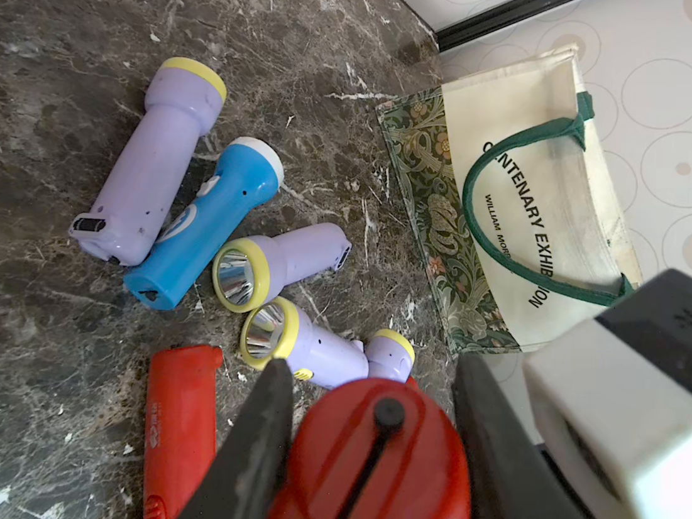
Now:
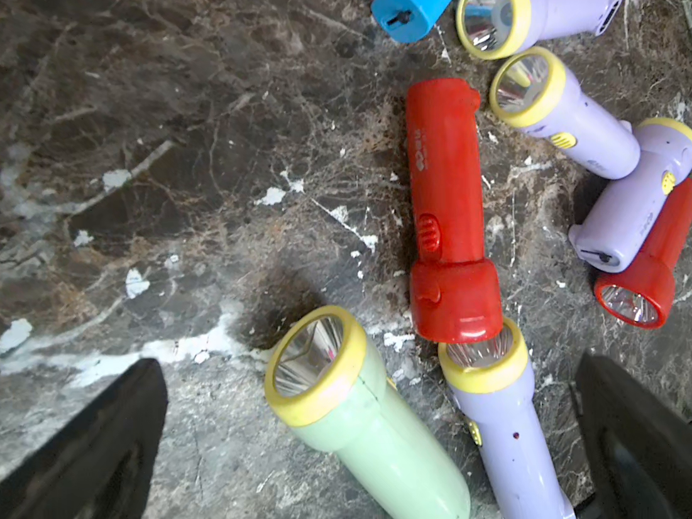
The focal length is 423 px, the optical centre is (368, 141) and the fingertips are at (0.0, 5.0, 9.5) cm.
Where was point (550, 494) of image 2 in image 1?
out of view
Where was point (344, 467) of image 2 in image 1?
out of view
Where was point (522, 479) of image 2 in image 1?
out of view
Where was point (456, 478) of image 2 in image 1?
out of view
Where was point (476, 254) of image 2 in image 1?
out of view
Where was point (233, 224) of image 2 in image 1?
out of view
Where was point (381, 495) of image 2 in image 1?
out of view
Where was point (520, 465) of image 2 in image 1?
out of view
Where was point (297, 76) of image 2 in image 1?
[24, 365]
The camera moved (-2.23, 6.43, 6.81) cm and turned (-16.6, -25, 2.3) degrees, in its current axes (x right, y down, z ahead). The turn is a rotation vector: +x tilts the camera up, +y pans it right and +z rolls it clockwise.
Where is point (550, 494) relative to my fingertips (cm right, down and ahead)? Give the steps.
In image 1: out of view, so can't triangulate
Depth ~ 22.6 cm
Right of the camera ~ 9.8 cm
Down from the camera ~ 17.7 cm
Offset = (right, down, depth) - fingertips = (9.8, 17.7, 22.6) - (0.0, 5.0, 9.5) = (9.8, 12.7, 13.1) cm
Between the fingers? no
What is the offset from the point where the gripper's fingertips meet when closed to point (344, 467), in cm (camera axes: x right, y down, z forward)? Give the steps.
In image 1: out of view, so can't triangulate
Depth ~ 20.6 cm
Right of the camera ~ -1.2 cm
Down from the camera ~ 14.9 cm
Offset = (right, down, depth) - fingertips = (-1.2, 14.9, 20.6) - (0.0, 5.0, 9.5) = (-1.2, 9.9, 11.1) cm
Between the fingers? no
